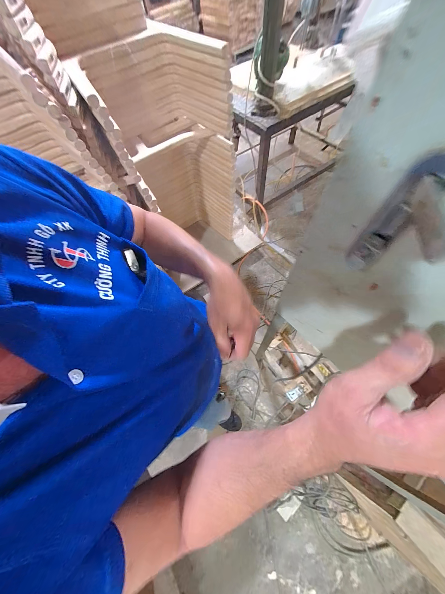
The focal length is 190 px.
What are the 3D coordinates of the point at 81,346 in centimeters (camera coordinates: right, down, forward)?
(-11.8, 4.2, 16.1)

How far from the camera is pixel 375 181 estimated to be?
0.517 ft

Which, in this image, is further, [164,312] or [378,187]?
[164,312]

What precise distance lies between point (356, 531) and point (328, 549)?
163 millimetres

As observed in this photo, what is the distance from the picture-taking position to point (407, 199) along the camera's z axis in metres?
0.147

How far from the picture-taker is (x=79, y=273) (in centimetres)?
17.7

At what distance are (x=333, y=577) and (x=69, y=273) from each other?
1671 mm

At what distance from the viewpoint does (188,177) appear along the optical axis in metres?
1.386

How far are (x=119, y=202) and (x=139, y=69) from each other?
110.6 centimetres

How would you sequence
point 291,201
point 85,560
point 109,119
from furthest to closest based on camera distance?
point 291,201 > point 109,119 > point 85,560

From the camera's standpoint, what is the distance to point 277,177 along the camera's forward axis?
2163mm

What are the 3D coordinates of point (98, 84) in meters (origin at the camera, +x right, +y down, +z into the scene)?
(-0.561, -0.962, 0.871)

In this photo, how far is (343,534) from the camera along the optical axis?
37.83 inches

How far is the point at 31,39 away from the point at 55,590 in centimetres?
116.0

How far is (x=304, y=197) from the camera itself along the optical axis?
1695mm

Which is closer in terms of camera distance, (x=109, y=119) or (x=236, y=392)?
(x=109, y=119)

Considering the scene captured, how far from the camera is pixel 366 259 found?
0.199 metres

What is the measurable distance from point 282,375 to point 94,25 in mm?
1876

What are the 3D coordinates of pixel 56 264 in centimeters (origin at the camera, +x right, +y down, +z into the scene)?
(-14.4, -2.9, 16.7)

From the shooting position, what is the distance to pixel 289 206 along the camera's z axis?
184.1 cm

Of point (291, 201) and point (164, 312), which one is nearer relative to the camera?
point (164, 312)

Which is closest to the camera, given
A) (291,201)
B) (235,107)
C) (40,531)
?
(40,531)

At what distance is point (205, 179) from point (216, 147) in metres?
0.287
